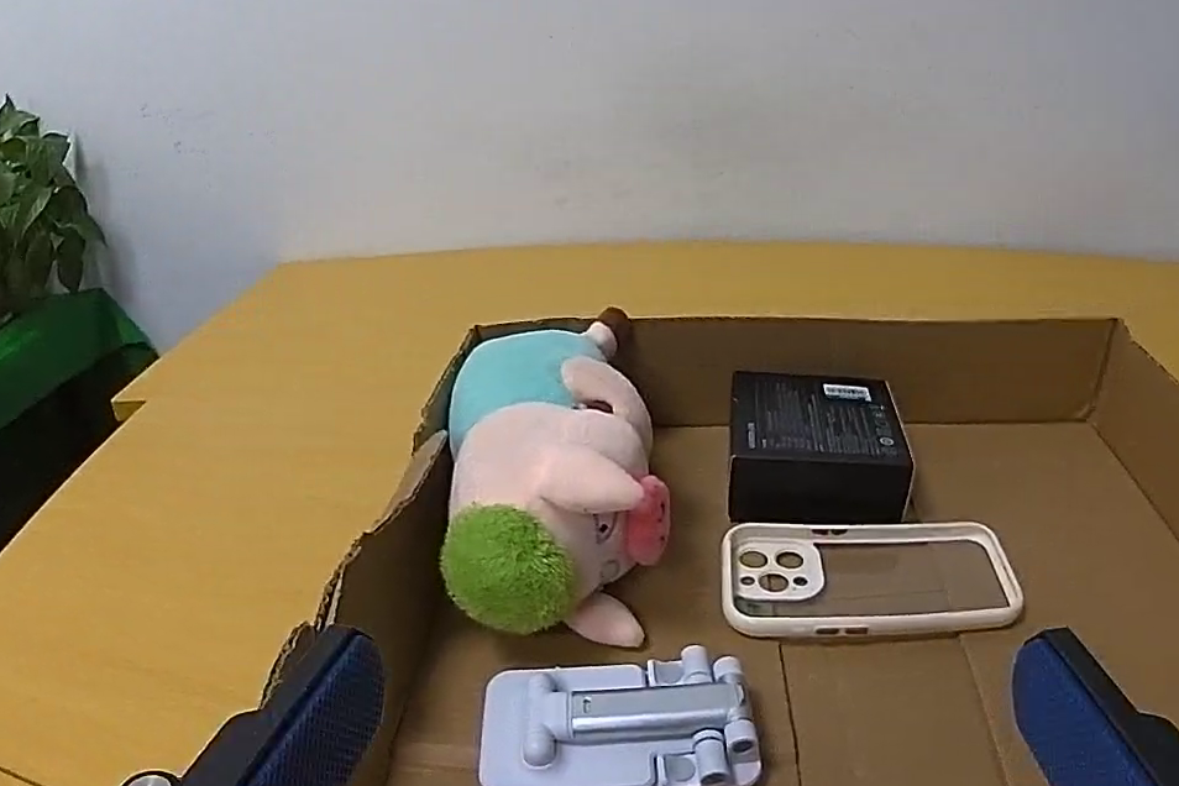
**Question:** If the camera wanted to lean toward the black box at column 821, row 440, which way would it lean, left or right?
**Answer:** right

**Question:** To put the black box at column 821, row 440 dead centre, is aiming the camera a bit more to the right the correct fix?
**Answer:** yes

